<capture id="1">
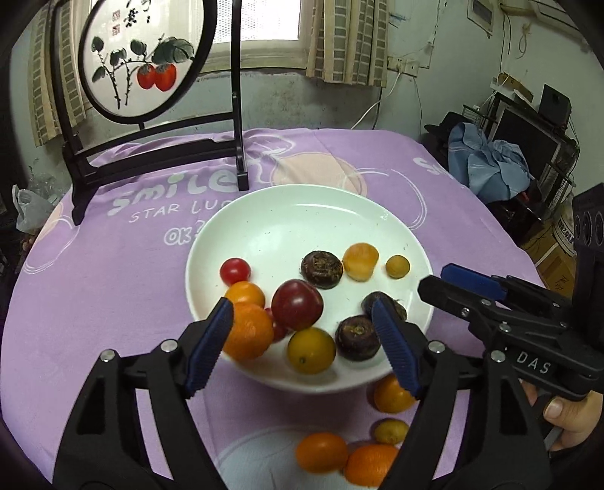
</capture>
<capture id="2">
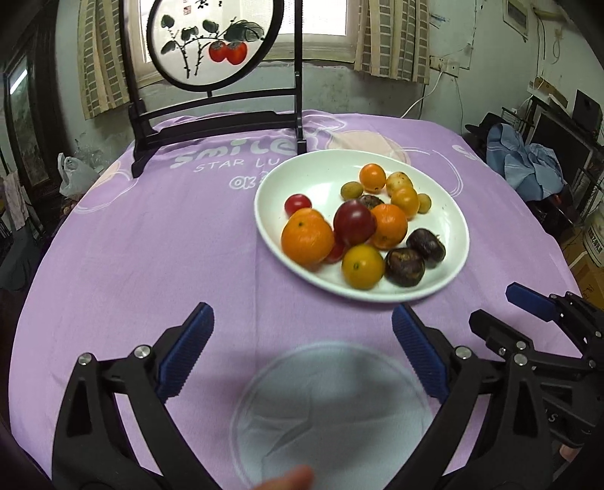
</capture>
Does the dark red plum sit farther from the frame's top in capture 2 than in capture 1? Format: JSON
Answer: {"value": "no"}
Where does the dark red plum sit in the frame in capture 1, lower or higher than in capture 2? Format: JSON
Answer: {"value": "lower"}
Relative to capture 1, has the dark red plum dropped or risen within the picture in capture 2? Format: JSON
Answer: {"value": "risen"}
